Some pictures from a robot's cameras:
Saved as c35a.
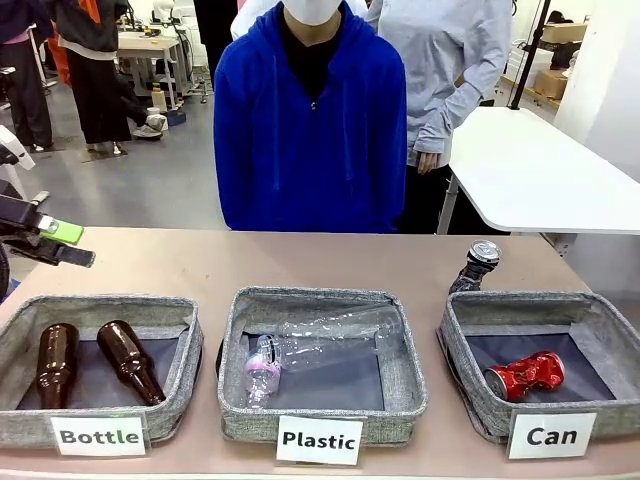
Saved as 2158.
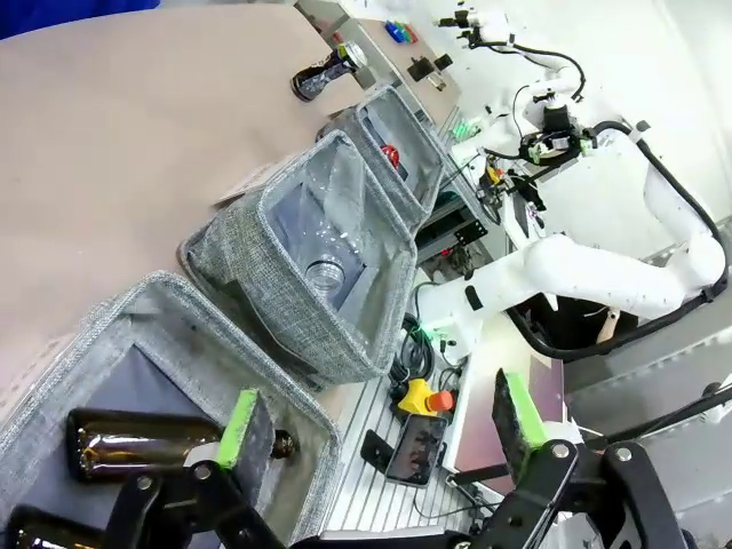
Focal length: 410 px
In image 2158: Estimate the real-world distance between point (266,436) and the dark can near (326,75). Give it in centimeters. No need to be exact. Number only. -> 67
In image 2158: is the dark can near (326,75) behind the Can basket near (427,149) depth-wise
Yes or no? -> no
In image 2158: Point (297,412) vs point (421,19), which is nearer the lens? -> point (297,412)
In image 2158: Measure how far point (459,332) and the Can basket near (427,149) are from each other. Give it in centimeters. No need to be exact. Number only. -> 42
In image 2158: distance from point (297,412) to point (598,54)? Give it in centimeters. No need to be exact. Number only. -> 333
